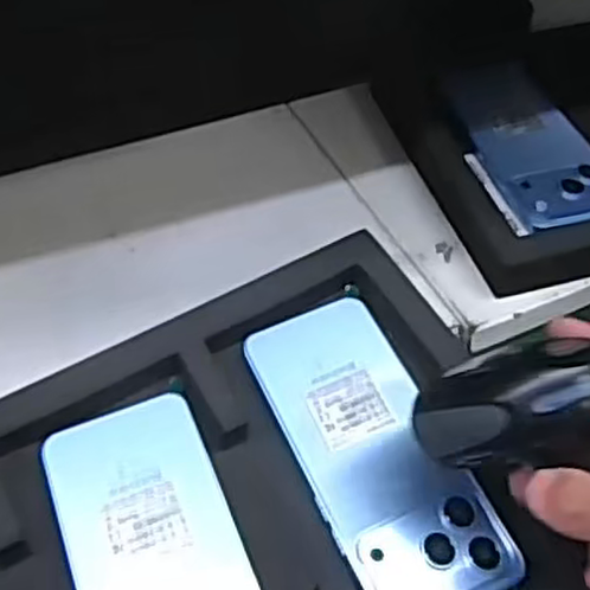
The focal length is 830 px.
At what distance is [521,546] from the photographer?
16.62 inches

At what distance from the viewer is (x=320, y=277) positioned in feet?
1.550

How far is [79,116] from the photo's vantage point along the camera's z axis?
0.585 metres

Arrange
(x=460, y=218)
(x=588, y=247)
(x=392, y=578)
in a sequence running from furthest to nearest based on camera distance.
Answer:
(x=460, y=218), (x=588, y=247), (x=392, y=578)

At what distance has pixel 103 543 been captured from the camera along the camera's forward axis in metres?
0.394

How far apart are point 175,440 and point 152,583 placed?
0.065m

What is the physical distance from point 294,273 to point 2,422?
171mm

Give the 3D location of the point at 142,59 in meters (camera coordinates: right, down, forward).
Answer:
(-0.113, -0.173, 0.592)

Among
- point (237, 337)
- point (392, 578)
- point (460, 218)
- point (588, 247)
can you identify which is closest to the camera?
point (392, 578)

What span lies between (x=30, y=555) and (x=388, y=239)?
0.283 metres

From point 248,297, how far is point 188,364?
4.9 cm

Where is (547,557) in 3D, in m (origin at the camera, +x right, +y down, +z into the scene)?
(0.118, 0.121, 0.426)

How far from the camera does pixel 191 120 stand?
0.621 meters

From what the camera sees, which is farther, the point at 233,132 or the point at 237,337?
the point at 233,132

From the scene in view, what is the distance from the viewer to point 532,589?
16.49 inches

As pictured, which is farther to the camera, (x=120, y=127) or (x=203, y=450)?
(x=120, y=127)

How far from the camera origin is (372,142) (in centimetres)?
60.5

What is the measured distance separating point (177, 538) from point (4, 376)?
135 mm

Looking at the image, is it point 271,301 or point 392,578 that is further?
point 271,301

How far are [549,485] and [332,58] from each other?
1.260 ft

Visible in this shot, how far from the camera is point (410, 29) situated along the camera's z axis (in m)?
0.621

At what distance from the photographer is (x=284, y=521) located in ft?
1.350

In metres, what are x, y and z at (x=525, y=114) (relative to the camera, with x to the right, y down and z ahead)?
(0.169, -0.133, 0.608)
